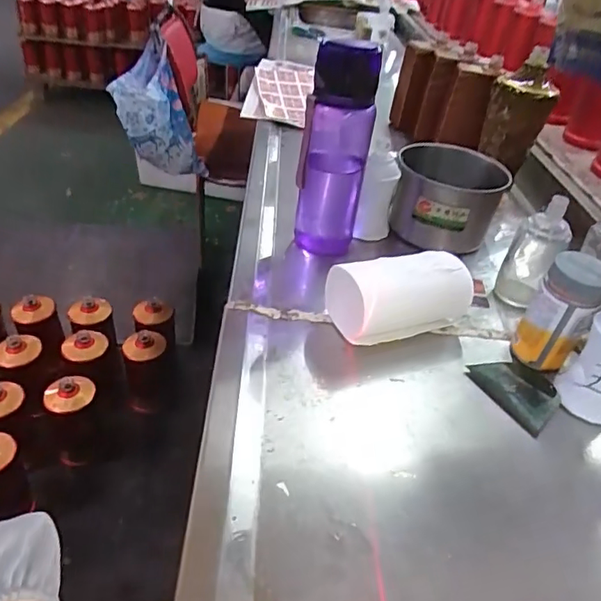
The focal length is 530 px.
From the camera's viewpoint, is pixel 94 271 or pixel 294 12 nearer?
pixel 94 271

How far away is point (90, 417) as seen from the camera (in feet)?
3.539

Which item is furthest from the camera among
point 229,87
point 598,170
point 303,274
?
point 229,87

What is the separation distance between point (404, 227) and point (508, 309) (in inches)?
6.34

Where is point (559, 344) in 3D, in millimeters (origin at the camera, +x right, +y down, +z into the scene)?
(239, 41, 491)

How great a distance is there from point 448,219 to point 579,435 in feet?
0.927

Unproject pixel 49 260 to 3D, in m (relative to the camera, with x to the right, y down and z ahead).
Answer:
(-0.825, -0.131, 1.744)

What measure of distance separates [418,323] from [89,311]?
83.0 centimetres

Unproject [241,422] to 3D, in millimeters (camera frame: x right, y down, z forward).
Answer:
(-46, 94, 408)

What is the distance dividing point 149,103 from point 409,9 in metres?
1.471

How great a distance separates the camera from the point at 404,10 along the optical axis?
2.154 metres

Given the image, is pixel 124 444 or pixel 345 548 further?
pixel 124 444

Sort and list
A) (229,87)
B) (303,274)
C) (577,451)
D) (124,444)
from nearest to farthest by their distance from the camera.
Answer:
(577,451) → (303,274) → (124,444) → (229,87)

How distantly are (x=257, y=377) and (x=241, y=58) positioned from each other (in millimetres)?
2099

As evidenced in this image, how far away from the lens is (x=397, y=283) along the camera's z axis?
50.0 cm

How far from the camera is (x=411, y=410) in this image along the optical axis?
454 mm

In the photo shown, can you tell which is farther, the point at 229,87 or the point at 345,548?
the point at 229,87

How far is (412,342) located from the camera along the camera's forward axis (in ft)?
1.719

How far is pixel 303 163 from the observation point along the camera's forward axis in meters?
0.600

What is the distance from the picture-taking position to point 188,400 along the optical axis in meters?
1.115

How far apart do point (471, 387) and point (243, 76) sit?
218.0 centimetres

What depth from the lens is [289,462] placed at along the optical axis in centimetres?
39.4

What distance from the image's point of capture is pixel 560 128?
1.011m
